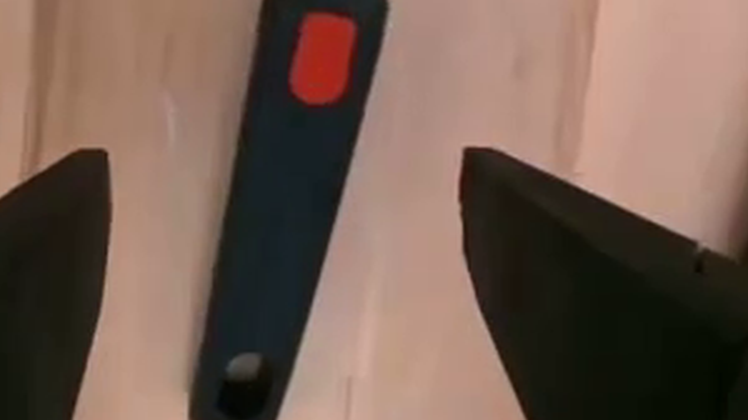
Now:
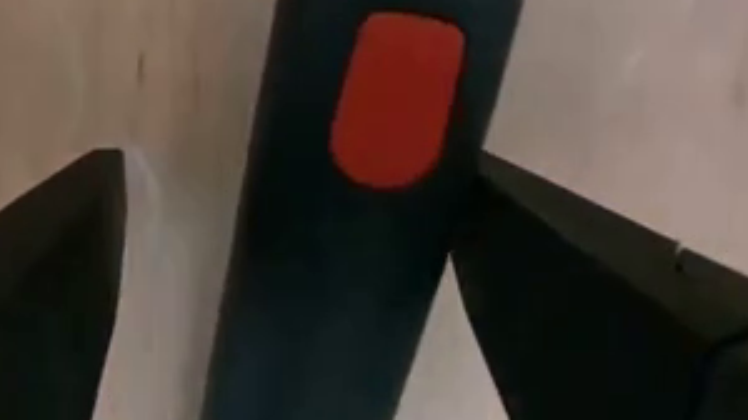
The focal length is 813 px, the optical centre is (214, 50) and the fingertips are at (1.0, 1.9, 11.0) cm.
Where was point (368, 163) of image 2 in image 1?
[310, 91]
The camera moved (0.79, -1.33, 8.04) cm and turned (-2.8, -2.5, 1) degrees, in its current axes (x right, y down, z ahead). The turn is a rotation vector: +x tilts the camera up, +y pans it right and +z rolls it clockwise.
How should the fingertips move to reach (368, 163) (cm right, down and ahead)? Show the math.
Match in image 1: (310, 91)
Lens distortion: small
With the camera's turn undone = (310, 91) rotated by (2.8, 2.5, -1) degrees = (346, 49)
Shift in y = 49 - 163 = -114 px
Pixels from centre = 49 - 50 = -1 px
Depth = (focal length * move down - pixels from centre * move ahead) / shift = (813 * (-1.33) - (-1) * 8.04) / (-114) = (-1081.29 - (-8.04)) / (-114) = -1073.25 / (-114) = 9.4 cm
Right of the camera = (x - centre x) * depth / focal length = (368 - 214) * 9.4 / 813 = 1.8 cm
Down from the camera = (y - centre y) * depth / focal length = (163 - 50) * 9.4 / 813 = 1.3 cm
From the fingertips = (right, down, depth) - fingertips = (1.8, 1.3, 9.4) - (1.0, 1.9, 11.0) = (0.8, -0.6, -1.6) cm
Is that point where the fingertips would close? maybe
